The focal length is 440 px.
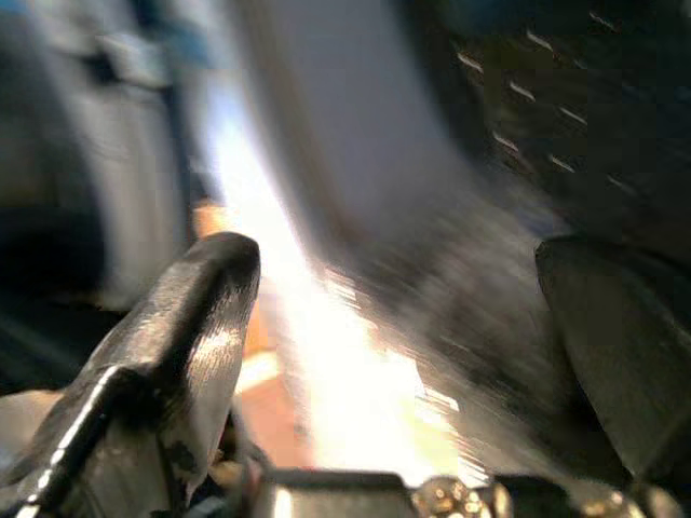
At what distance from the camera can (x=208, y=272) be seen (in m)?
0.071

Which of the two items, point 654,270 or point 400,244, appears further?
point 400,244

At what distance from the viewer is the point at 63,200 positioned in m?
0.236

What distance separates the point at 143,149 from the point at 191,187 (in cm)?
3.2

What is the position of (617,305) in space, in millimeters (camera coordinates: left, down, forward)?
(-45, 9, 72)

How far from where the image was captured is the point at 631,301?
6.8 centimetres

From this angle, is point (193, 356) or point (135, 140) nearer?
point (193, 356)

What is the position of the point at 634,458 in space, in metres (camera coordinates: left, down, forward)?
(-0.045, 0.032, 0.069)

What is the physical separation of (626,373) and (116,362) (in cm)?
7.7

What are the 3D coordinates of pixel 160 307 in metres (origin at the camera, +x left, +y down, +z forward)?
(0.027, 0.008, 0.063)

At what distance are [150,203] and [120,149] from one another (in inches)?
1.20

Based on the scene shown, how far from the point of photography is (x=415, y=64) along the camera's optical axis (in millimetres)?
225

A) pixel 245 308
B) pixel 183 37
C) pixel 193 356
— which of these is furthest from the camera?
pixel 183 37

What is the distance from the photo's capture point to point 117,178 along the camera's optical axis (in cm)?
21.5

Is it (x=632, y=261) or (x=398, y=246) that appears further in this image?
(x=398, y=246)

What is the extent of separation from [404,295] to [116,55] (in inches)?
6.37

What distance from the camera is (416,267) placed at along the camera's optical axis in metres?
0.215

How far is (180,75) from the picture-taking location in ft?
0.630

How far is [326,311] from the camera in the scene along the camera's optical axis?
0.207m

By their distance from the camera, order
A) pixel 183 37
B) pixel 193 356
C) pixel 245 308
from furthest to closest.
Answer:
pixel 183 37, pixel 245 308, pixel 193 356

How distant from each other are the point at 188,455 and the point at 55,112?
0.677ft

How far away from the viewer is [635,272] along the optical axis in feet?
0.234

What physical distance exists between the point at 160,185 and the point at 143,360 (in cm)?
18.2
